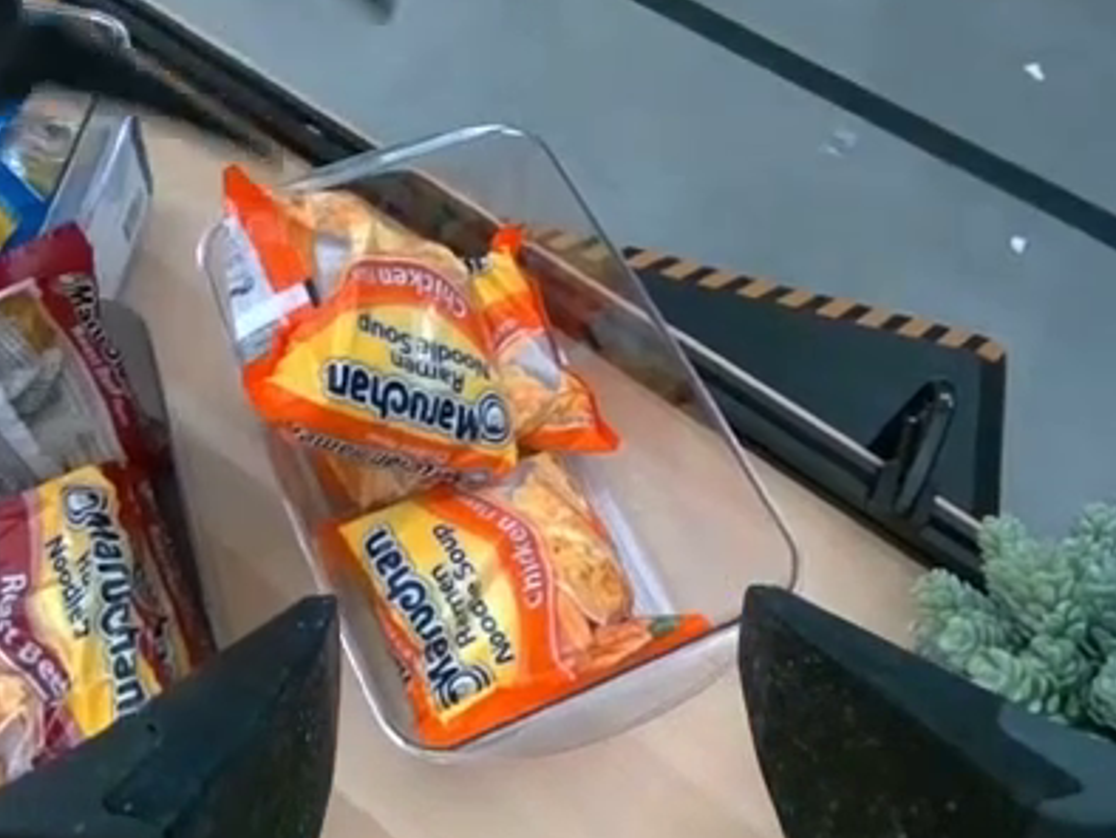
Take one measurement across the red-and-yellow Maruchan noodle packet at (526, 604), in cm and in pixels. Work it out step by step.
Physical size ≈ 9.1 cm
Opposite edges: (476, 493), (568, 694)
Size in the image = √((568 − 476)² + (694 − 493)²) = 221 px
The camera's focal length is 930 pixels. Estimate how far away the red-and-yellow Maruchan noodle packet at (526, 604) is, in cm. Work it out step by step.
Depth = focal length × physical size / size in the image = 930 × 9.1 / 221 = 38.3 cm
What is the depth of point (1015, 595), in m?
0.315
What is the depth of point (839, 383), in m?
1.401
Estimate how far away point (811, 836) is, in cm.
8.9
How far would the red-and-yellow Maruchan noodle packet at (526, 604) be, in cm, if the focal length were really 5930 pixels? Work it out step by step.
Depth = focal length × physical size / size in the image = 5930 × 9.1 / 221 = 244.2 cm
